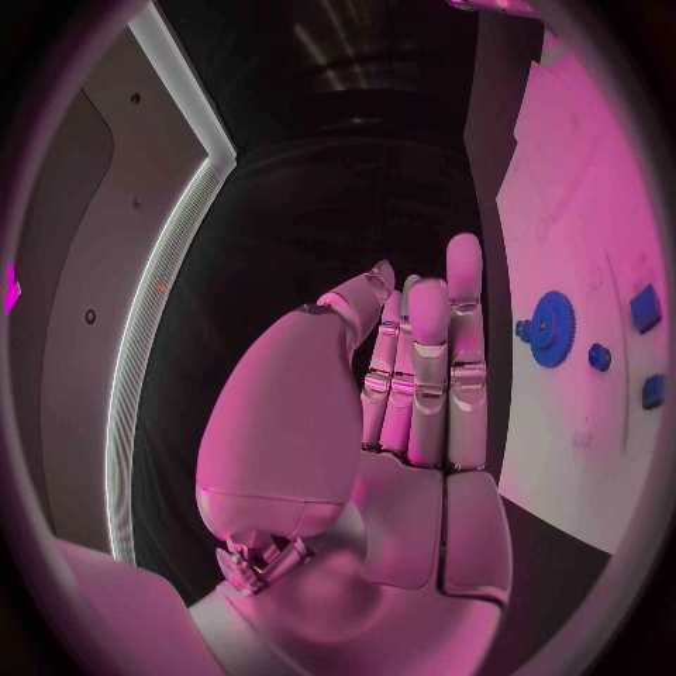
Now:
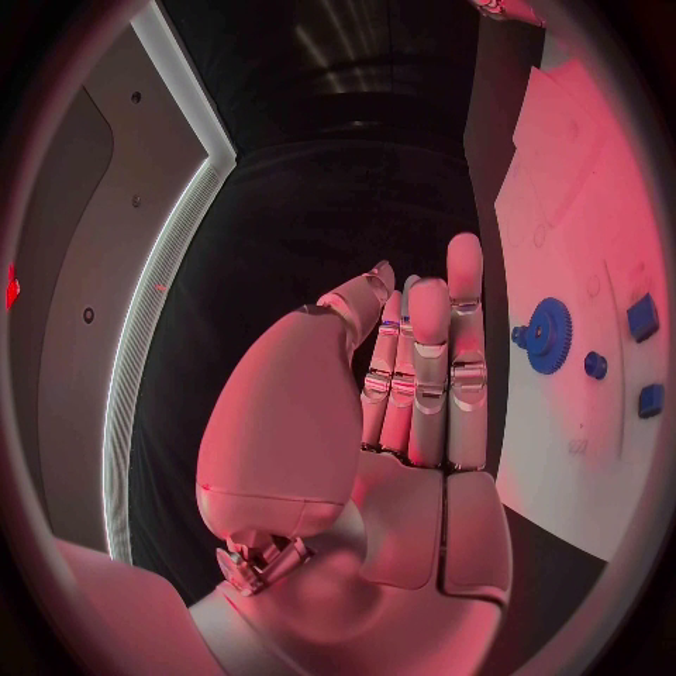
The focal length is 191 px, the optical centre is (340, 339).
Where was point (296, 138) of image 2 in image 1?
[296, 137]
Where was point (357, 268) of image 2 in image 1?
[357, 266]
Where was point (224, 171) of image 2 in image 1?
[224, 170]
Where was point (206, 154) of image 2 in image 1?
[206, 154]
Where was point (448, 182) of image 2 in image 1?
[449, 178]
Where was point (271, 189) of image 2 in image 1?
[271, 188]
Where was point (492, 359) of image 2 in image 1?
[493, 356]
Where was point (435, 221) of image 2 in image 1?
[436, 218]
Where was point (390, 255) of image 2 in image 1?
[391, 254]
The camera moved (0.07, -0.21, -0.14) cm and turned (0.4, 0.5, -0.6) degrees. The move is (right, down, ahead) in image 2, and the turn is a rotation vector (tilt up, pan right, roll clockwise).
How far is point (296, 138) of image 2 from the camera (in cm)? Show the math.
In image 1: (296, 137)
Lens distortion: too large to triangulate
Depth ≈ 111.9 cm
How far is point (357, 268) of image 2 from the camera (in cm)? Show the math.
In image 1: (357, 266)
Lens distortion: too large to triangulate
Depth ≈ 68.2 cm
